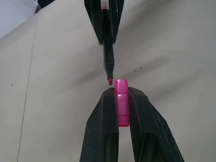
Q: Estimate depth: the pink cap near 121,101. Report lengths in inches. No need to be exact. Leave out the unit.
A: 3
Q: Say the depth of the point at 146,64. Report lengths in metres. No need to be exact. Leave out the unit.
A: 0.19
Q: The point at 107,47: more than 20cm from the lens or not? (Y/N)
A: N
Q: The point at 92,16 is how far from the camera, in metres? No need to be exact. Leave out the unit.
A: 0.12
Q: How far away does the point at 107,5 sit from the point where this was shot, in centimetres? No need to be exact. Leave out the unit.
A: 12
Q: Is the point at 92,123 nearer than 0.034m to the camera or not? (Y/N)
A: N
